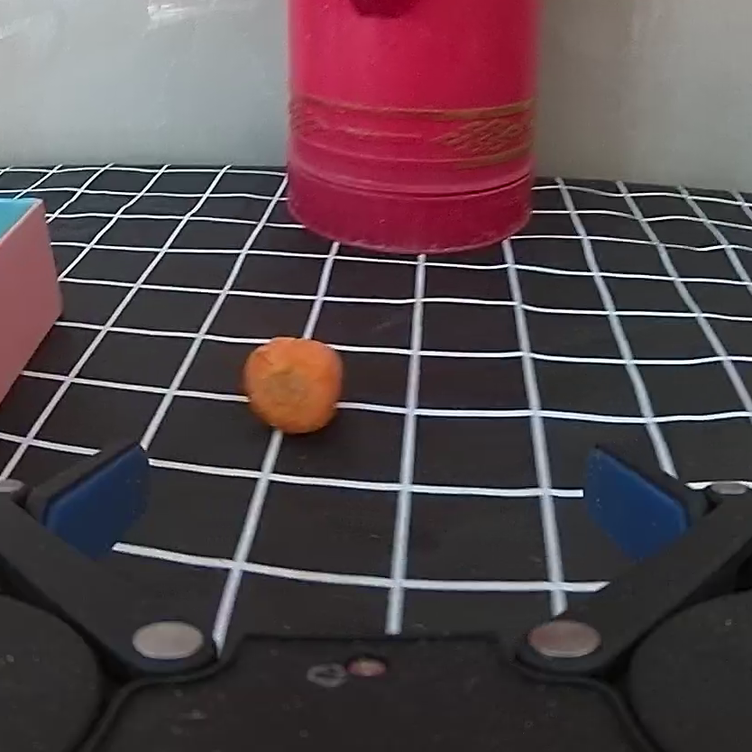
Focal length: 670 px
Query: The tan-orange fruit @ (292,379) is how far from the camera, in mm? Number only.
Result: 217
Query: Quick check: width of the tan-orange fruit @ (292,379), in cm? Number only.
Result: 3.3
